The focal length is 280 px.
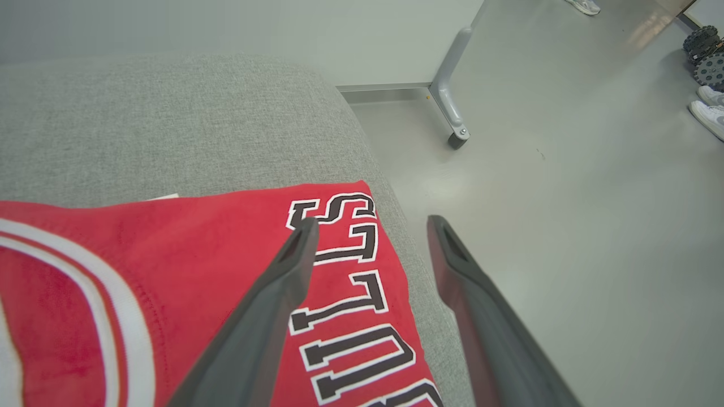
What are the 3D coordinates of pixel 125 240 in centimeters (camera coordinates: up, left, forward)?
(-1.9, 11.9, 13.7)

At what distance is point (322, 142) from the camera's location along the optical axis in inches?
9.63

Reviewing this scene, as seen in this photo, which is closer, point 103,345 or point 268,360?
point 268,360

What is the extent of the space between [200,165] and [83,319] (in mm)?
111

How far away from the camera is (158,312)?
0.419 ft

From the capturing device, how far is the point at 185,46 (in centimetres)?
50.5

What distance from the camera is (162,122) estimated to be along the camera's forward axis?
205mm

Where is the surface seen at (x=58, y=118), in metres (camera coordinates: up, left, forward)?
(0.059, 0.212, 0.184)

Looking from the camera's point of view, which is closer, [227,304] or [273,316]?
[273,316]

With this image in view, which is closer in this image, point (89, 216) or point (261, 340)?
point (261, 340)

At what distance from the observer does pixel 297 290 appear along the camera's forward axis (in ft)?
0.28

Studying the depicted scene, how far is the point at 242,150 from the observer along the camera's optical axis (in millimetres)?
213

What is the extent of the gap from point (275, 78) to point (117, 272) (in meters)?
0.21

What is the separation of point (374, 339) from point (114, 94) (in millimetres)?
259

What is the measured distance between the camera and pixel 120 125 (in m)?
0.19

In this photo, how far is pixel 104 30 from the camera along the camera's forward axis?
0.41 meters

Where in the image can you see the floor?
(565, 198)

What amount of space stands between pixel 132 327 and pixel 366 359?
112 mm
